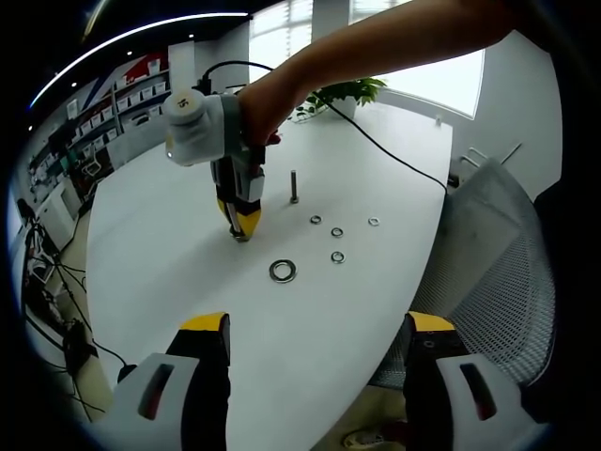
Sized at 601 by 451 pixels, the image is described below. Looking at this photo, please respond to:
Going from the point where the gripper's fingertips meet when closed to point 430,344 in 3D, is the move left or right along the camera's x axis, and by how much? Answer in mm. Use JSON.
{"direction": "right", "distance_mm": 53}

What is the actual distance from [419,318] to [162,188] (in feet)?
1.876

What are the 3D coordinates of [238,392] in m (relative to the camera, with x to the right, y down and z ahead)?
(-0.071, 0.160, 0.139)

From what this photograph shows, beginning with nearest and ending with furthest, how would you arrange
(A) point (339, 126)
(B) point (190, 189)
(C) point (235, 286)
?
(C) point (235, 286)
(B) point (190, 189)
(A) point (339, 126)

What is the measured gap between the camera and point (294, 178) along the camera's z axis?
0.324 meters

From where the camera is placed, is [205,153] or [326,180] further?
[326,180]

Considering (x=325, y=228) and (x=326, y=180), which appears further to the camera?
(x=326, y=180)

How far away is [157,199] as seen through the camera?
371mm

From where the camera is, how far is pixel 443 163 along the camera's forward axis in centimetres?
55.9

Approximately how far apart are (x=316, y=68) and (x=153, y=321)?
355mm

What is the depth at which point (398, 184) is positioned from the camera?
1.380 feet

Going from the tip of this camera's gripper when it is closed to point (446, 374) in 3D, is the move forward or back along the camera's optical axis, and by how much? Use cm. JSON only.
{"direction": "back", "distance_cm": 6.9}

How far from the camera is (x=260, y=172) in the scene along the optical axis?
213mm

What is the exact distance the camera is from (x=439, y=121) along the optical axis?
115.8cm

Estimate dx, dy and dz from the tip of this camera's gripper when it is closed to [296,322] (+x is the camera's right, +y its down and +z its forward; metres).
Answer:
(-0.019, 0.042, 0.085)

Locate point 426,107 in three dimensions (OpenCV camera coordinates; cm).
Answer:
(146.1, -154.6, 183.8)

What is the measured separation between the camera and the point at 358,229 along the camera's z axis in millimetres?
308

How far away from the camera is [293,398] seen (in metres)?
0.140

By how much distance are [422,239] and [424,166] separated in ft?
1.123

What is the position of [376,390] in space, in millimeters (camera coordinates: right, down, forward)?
(65, 160, 143)

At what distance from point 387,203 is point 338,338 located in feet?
0.882

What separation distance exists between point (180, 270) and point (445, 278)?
386mm

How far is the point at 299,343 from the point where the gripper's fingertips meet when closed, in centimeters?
9.2

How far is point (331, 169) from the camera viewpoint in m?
0.455

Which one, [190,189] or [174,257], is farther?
[190,189]

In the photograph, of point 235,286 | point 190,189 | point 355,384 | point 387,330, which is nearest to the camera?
point 355,384

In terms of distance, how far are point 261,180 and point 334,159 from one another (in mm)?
338
